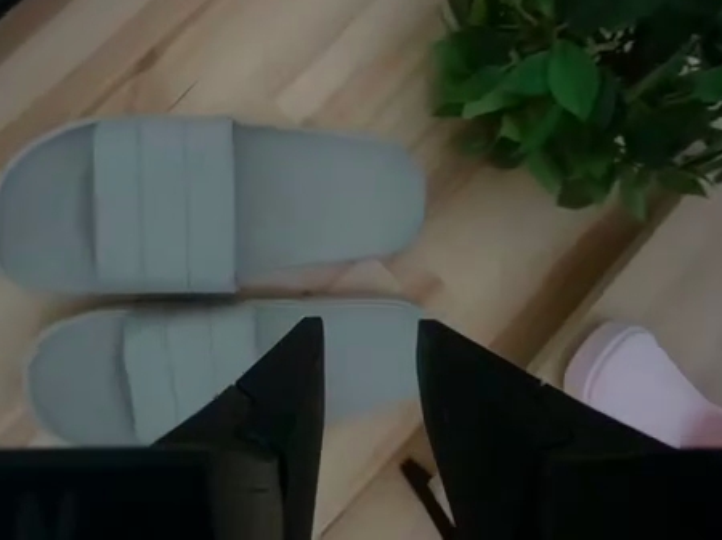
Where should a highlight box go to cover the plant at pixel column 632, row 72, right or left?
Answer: Right
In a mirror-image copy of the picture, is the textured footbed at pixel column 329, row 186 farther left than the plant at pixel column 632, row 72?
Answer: No
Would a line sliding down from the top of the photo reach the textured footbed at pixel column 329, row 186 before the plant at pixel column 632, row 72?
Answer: No
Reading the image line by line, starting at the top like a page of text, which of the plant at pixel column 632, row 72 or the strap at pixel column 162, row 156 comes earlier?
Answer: The plant
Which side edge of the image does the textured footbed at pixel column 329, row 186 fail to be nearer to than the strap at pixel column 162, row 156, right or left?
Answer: Left
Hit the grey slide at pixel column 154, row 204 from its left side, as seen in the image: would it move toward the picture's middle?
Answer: Yes
